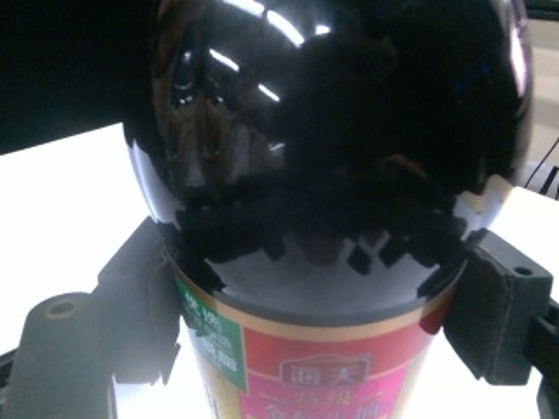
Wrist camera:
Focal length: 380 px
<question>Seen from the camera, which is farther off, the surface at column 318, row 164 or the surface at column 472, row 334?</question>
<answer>the surface at column 472, row 334</answer>
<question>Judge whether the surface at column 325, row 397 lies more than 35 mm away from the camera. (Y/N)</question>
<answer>Y</answer>
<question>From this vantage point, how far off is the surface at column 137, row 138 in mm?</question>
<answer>Somewhere near 61 mm.</answer>
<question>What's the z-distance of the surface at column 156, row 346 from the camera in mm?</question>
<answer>76 mm.</answer>
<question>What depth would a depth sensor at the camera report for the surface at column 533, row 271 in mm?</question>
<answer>I'd estimate 73 mm.</answer>
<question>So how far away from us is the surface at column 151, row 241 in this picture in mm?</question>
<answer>That's 82 mm.</answer>
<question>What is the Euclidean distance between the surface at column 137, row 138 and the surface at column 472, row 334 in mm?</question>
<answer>Best guess: 79 mm.</answer>
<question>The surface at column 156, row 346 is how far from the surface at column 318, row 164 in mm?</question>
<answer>Roughly 53 mm in a straight line.</answer>
